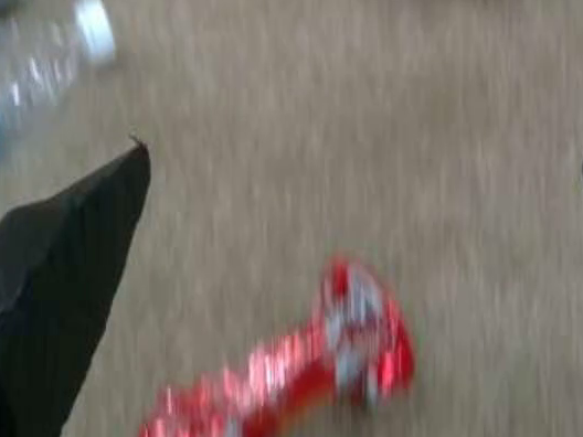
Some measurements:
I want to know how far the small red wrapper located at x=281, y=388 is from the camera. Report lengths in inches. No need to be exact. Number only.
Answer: 9
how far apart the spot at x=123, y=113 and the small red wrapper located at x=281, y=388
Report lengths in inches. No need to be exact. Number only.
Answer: 9
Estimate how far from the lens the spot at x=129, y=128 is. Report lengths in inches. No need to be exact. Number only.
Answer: 15
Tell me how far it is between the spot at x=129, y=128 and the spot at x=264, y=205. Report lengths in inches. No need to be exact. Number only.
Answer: 4
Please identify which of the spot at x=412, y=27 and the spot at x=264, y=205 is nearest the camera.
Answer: spot at x=264, y=205
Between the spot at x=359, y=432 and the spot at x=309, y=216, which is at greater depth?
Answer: spot at x=309, y=216
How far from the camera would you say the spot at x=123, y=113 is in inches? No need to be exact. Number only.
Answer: 15
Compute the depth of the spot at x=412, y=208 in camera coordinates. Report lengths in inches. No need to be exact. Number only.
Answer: 13
